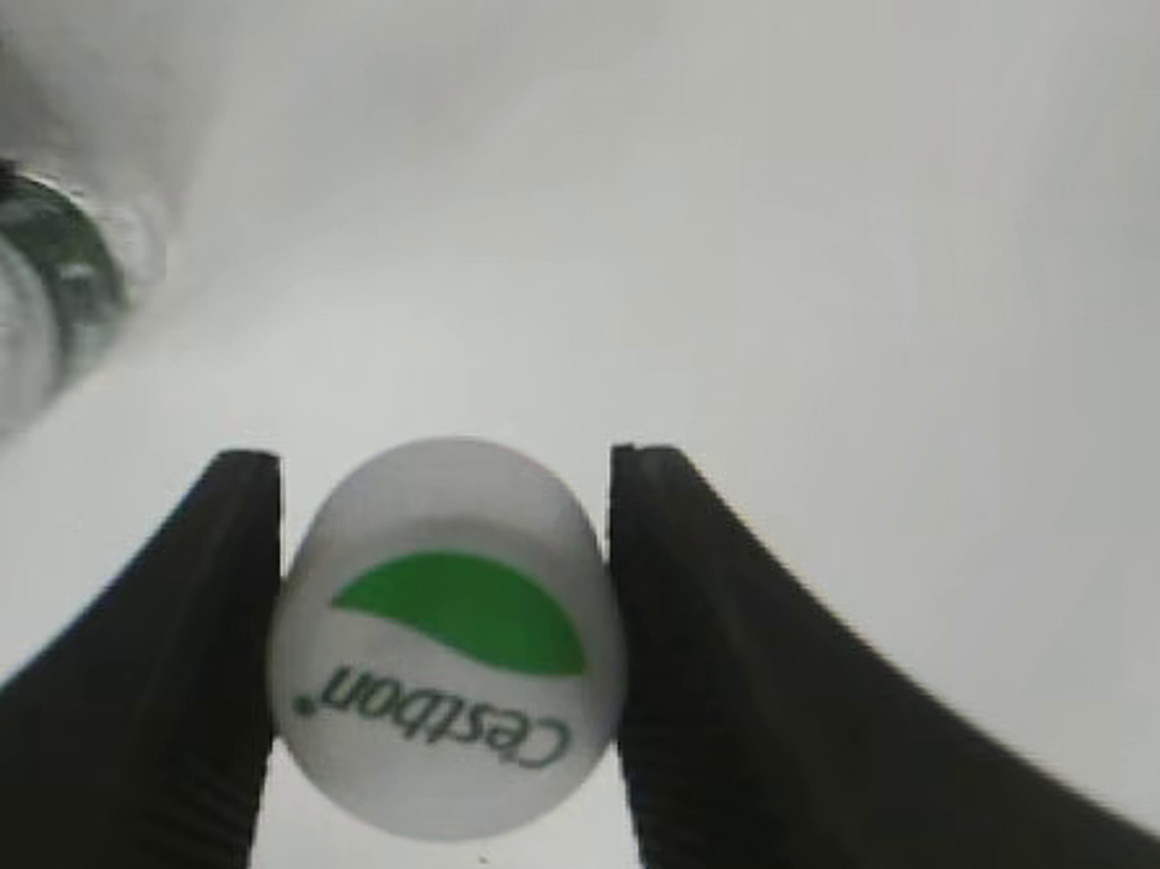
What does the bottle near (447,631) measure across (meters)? ~0.028 meters
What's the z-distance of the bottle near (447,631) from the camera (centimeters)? ~10.0 centimeters
